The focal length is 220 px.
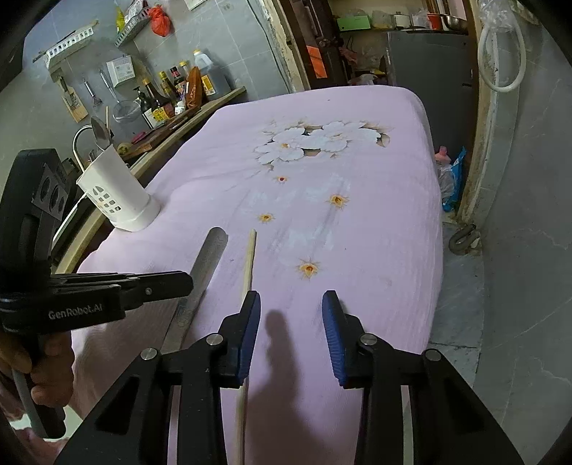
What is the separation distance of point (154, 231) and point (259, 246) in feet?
0.577

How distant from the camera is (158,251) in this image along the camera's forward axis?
0.227 m

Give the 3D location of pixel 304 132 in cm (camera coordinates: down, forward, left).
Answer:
(-14.6, 30.2, -2.7)

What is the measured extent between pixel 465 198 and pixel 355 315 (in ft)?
3.463

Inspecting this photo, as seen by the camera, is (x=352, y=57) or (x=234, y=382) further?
(x=352, y=57)

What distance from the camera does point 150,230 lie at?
27.2cm

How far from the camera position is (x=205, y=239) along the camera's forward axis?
0.685ft

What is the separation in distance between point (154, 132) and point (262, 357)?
85.7cm

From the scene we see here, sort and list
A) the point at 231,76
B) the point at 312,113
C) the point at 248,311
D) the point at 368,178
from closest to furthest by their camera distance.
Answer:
the point at 248,311
the point at 368,178
the point at 312,113
the point at 231,76

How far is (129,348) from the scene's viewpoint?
14.7cm

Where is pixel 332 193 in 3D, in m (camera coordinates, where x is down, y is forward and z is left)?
(-0.034, 0.192, -0.041)

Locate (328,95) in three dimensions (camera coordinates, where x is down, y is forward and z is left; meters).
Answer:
(-0.271, 0.375, -0.083)

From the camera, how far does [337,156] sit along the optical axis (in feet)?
0.767

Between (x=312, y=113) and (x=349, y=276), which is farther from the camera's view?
(x=312, y=113)

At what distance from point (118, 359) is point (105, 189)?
0.224 m

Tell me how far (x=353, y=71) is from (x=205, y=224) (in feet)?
5.892

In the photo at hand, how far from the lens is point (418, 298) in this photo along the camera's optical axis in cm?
11.6

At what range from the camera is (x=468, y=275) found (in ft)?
2.313

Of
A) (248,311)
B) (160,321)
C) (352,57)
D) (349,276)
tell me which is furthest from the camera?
(352,57)

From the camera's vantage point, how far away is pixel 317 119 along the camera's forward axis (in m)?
0.321

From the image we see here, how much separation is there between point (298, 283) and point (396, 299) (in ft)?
0.214

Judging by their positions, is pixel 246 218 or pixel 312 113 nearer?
pixel 246 218

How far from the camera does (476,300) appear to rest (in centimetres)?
62.8
